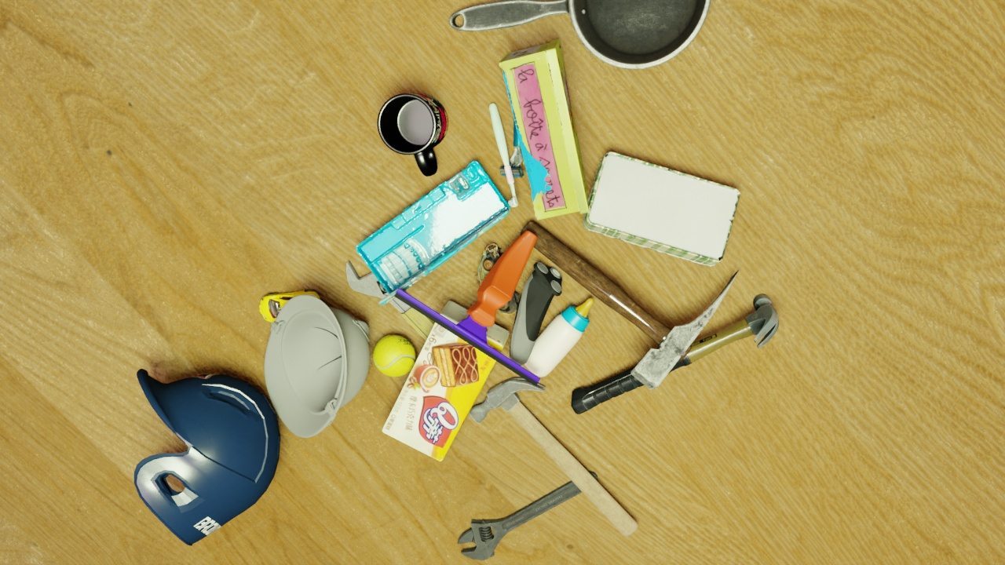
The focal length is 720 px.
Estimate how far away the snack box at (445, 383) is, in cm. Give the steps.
Opposite edges: (464, 340), (406, 445)
Actual size ≈ 18.6 cm
Size in the image = √((464 - 406)² + (445 - 340)²) = 120 px
Depth = focal length · actual size / size in the image = 720 · 18.6 / 120 = 111.6 cm
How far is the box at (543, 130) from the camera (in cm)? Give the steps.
Opposite edges: (528, 48), (561, 214)
Actual size ≈ 23.2 cm
Size in the image = √((561 - 528)² + (214 - 48)²) = 169 px
Depth = focal length · actual size / size in the image = 720 · 23.2 / 169 = 98.8 cm
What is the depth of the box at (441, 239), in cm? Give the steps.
Opposite edges: (373, 273), (494, 184)
Actual size ≈ 21.8 cm
Size in the image = √((494 - 373)² + (273 - 184)²) = 150 px
Depth = focal length · actual size / size in the image = 720 · 21.8 / 150 = 104.6 cm
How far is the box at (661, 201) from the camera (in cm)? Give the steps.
Opposite edges: (591, 189), (730, 230)
Actual size ≈ 20.8 cm
Size in the image = √((730 - 591)² + (230 - 189)²) = 145 px
Depth = focal length · actual size / size in the image = 720 · 20.8 / 145 = 103.3 cm
